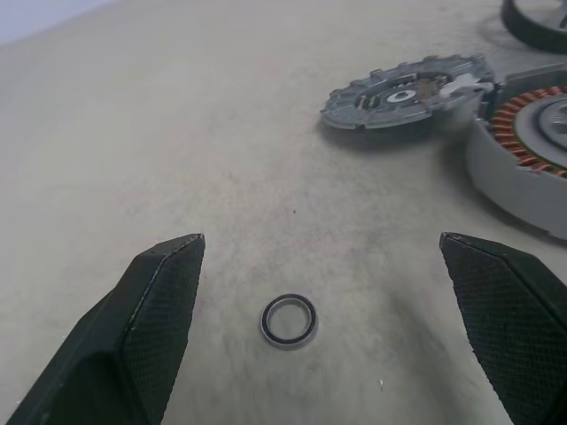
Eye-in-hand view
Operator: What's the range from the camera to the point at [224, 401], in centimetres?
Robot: It's 10.5cm away.
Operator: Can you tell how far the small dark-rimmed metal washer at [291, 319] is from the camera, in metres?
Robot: That's 0.120m.
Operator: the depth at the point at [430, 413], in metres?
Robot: Roughly 0.094m.
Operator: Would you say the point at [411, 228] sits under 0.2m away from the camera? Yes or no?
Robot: yes
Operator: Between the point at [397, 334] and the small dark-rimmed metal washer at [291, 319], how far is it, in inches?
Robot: Straight line: 1.4in.
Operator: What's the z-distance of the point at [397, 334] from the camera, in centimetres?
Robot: Maybe 11.0cm.
